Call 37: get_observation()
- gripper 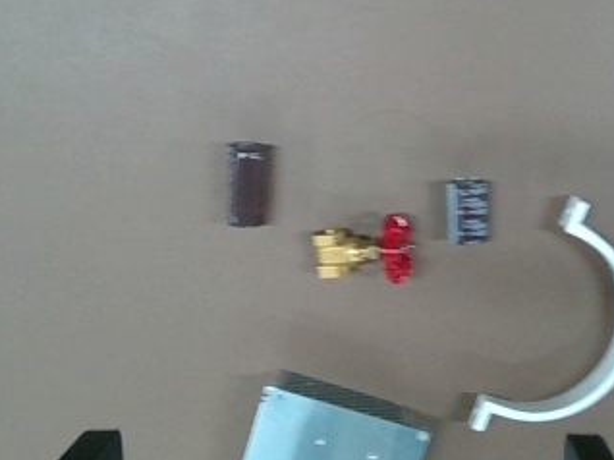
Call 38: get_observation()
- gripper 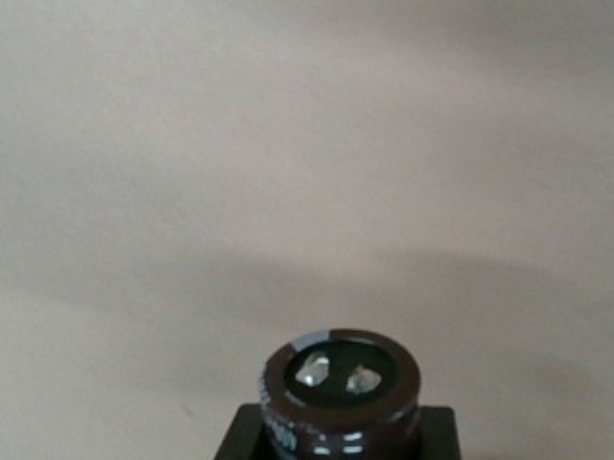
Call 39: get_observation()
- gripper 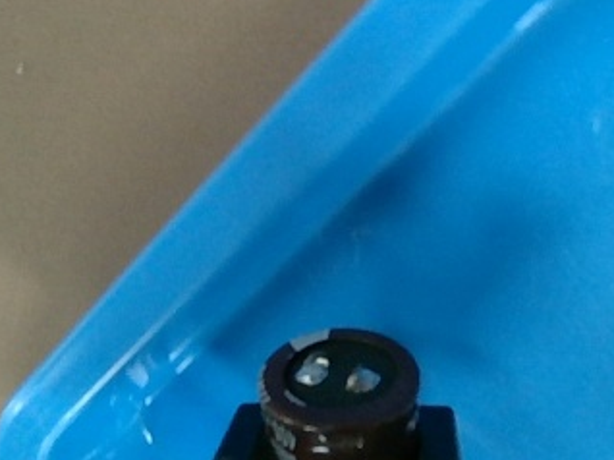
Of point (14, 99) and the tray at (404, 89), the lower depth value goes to the tray at (404, 89).
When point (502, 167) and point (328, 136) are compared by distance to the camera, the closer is point (328, 136).
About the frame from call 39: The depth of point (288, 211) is 14.0 centimetres.
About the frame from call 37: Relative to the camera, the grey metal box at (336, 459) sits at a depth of 58.5 centimetres.
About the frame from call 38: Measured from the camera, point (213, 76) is 19.5 centimetres away.
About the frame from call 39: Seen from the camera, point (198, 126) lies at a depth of 17.1 centimetres.
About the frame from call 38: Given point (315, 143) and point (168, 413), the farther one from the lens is point (168, 413).
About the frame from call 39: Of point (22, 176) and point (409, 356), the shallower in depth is point (409, 356).
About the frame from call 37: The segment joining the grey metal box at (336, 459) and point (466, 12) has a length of 35.4 centimetres.
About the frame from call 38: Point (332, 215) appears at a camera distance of 20.5 centimetres.
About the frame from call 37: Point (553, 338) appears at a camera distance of 58.8 centimetres.
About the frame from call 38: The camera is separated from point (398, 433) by 13.3 centimetres.
